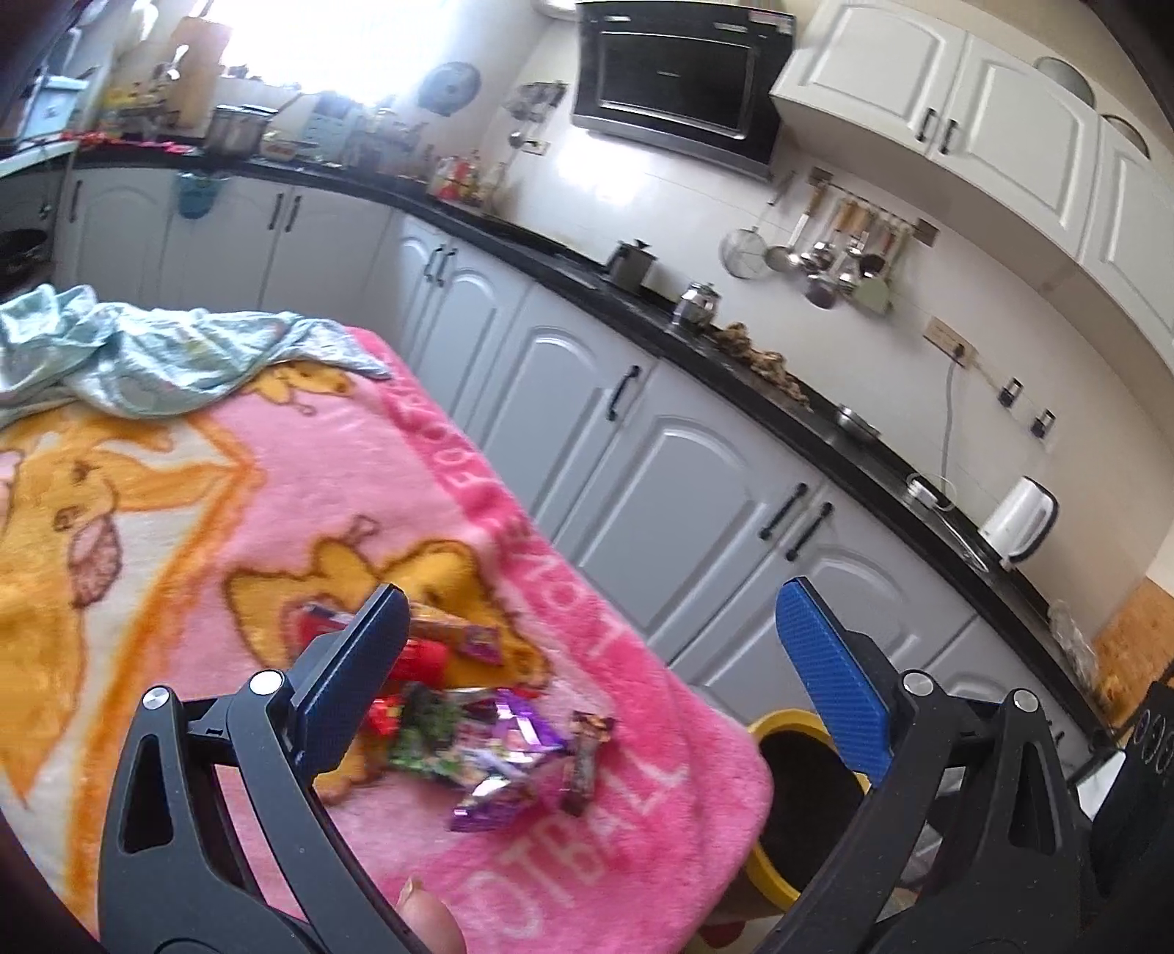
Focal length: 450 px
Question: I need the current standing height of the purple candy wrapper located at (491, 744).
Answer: 46 mm

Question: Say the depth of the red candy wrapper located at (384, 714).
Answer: 204 mm

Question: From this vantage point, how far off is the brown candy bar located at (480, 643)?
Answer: 279 mm

